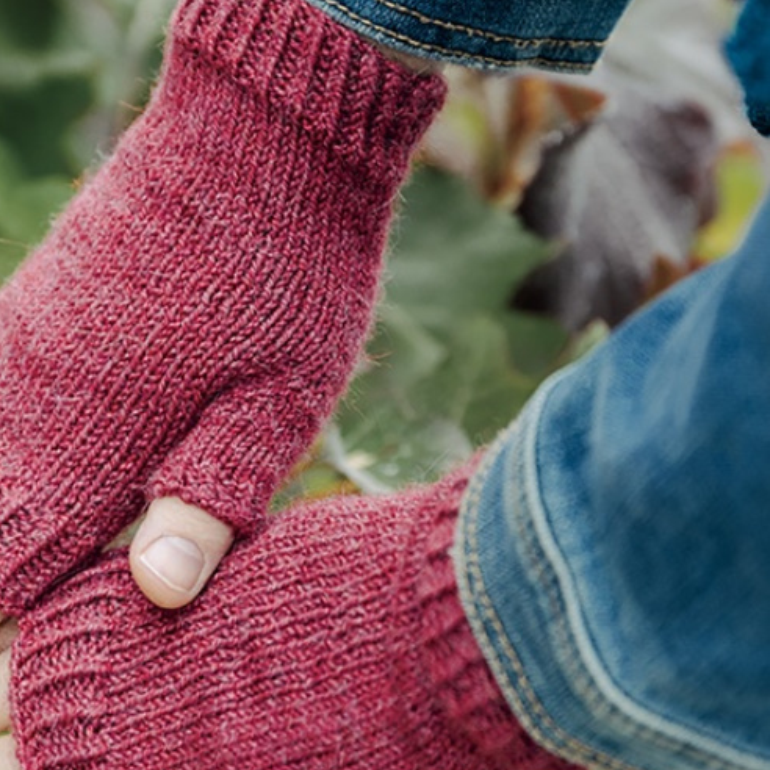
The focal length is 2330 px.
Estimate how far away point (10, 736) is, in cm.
59.1
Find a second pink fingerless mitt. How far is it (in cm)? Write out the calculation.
Position in the image: (265, 700)
Endpoints: (21, 766), (476, 644)
Span in pixels = sqrt((476 - 21)^2 + (766 - 644)^2) = 471 px
Actual span ≈ 11.4 cm
Depth = focal length * actual span / span in pixels = 2330 * 11.4 / 471 = 56.4 cm
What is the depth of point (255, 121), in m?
0.590
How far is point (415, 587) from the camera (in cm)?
55.1
